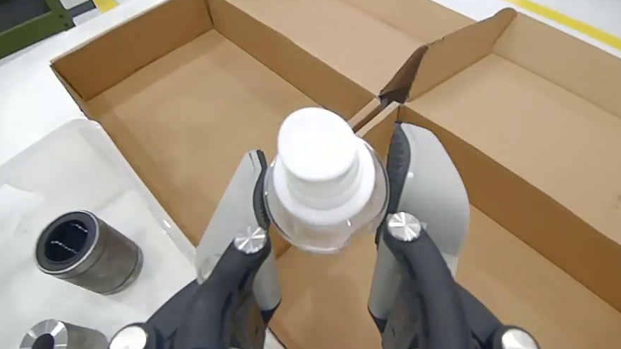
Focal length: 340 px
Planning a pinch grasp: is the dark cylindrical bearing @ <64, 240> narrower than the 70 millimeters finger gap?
yes
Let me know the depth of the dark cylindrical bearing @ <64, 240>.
27.3 centimeters
